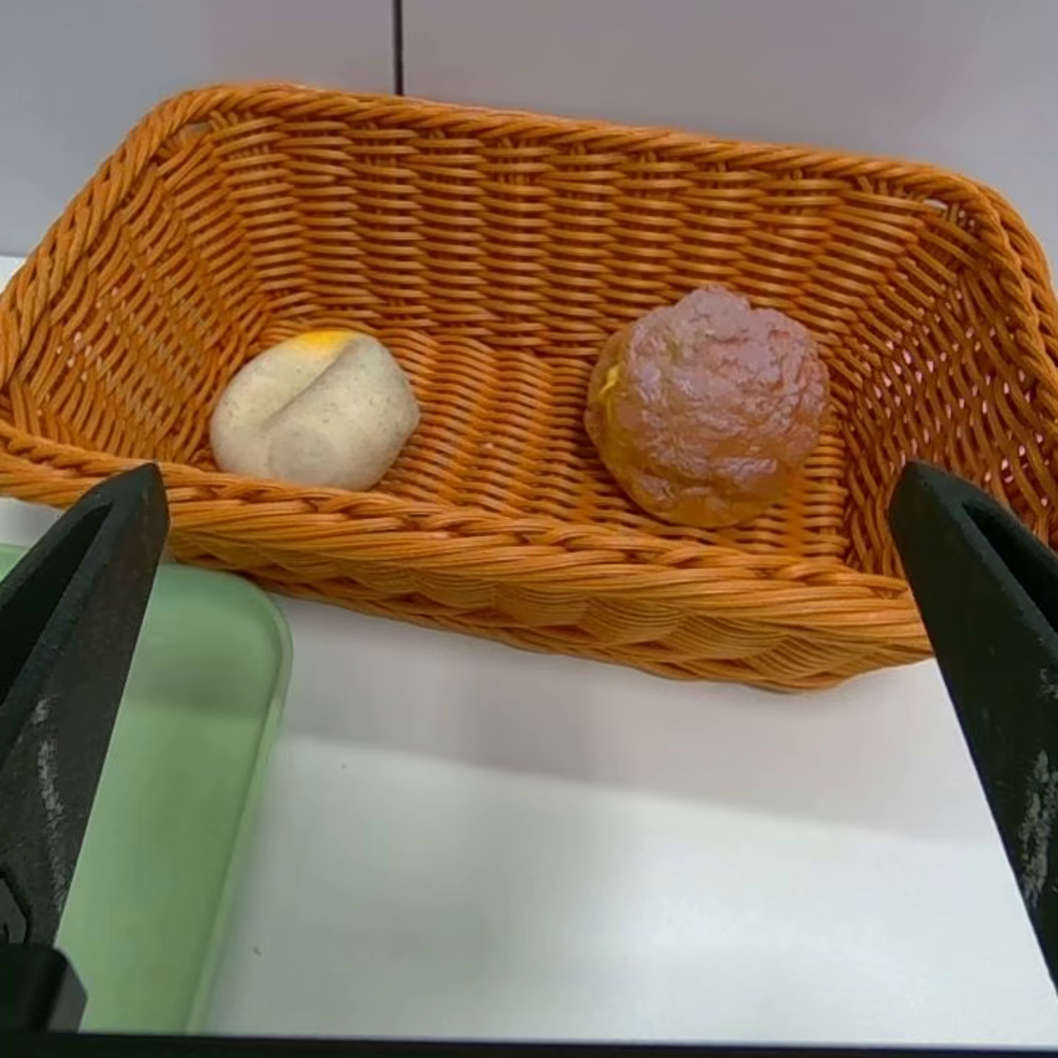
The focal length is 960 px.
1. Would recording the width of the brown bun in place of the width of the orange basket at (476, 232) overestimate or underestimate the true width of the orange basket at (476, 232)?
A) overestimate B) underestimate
B)
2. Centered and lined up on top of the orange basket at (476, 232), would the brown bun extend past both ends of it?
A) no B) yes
A)
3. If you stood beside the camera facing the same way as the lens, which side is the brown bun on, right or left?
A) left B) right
B)
